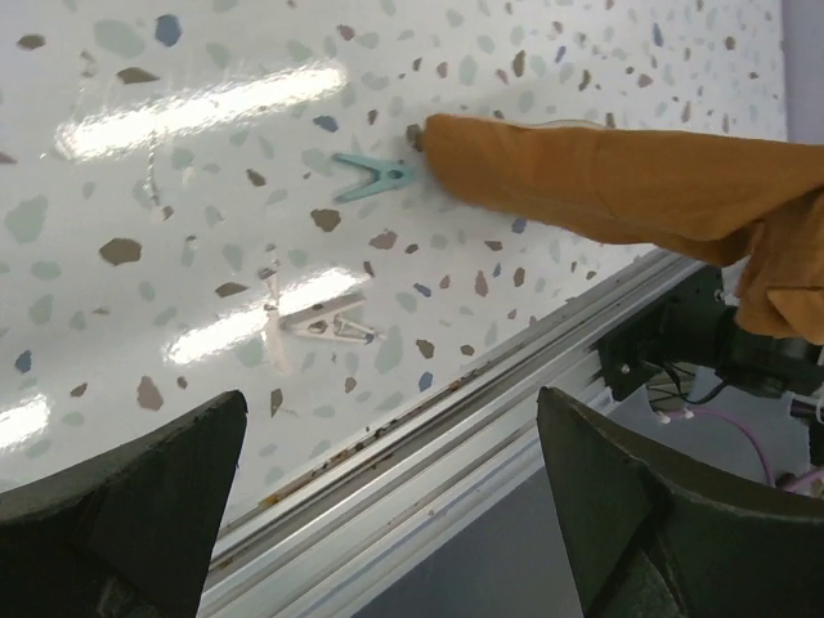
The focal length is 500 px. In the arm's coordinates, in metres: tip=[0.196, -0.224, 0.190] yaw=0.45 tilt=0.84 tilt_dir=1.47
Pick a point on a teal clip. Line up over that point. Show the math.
Teal clip: pixel (393, 174)
Where the gripper would land: (252, 313)
Gap right in the picture ≈ 0.096 m
Gap up in the picture ≈ 0.087 m
Picture right, in the arm's axes = (cos(yaw), sin(yaw)) = (cos(0.45), sin(0.45)) = (0.900, 0.435)
Picture up, in the arm's axes = (-sin(yaw), cos(yaw)) = (-0.435, 0.900)
Move = gap right * picture right + gap up * picture up = 0.096 * (0.900, 0.435) + 0.087 * (-0.435, 0.900) = (0.049, 0.120) m
Goal = tip + move = (0.196, -0.224) + (0.049, 0.120) = (0.245, -0.104) m
Length of the move = sqrt(0.049^2 + 0.120^2) = 0.130 m
Lined up to begin with (within 0.02 m)? 0.130 >= 0.02, so no
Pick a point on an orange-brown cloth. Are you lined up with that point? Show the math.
Orange-brown cloth: pixel (716, 200)
Where the gripper would land: (252, 313)
Gap right in the picture ≈ 0.166 m
Gap up in the picture ≈ 0.063 m
Picture right, in the arm's axes = (cos(yaw), sin(yaw)) = (cos(0.45), sin(0.45)) = (0.900, 0.435)
Picture up, in the arm's axes = (-sin(yaw), cos(yaw)) = (-0.435, 0.900)
Move = gap right * picture right + gap up * picture up = 0.166 * (0.900, 0.435) + 0.063 * (-0.435, 0.900) = (0.122, 0.129) m
Goal = tip + move = (0.196, -0.224) + (0.122, 0.129) = (0.318, -0.095) m
Length of the move = sqrt(0.122^2 + 0.129^2) = 0.178 m
Lined up (within 0.02 m)? 0.178 >= 0.02, so no
